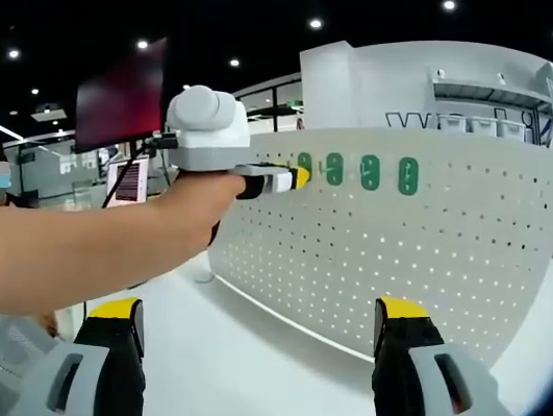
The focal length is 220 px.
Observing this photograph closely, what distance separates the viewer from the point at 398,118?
7.034 ft

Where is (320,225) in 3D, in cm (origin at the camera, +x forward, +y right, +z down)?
(33.3, 6.7, 2.7)

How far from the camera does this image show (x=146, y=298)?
0.456 metres

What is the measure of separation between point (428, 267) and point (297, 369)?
260mm

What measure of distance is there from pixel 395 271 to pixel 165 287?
54.4cm

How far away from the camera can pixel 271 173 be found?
8.87 inches

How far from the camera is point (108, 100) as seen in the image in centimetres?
59.5

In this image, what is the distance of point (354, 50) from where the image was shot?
220.7 cm

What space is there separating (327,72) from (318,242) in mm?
2757

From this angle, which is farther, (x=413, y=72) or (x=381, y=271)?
(x=413, y=72)

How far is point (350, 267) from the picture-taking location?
0.306 meters

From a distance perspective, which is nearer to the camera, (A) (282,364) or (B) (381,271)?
(B) (381,271)

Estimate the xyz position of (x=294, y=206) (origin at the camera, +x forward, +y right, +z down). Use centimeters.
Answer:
(35.6, 2.9, -0.2)

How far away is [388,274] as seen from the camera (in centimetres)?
26.5

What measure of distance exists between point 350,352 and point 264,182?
342 millimetres

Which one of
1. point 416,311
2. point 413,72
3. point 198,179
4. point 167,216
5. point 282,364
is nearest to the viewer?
point 416,311

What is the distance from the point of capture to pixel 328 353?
32.9 cm

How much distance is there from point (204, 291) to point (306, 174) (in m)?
0.410

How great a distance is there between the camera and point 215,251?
567 mm

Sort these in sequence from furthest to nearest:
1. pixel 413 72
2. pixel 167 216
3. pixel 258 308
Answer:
pixel 413 72
pixel 258 308
pixel 167 216

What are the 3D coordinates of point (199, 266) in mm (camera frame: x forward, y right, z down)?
(647, -240, 186)

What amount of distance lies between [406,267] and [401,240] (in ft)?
0.127

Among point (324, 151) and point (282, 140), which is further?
point (282, 140)
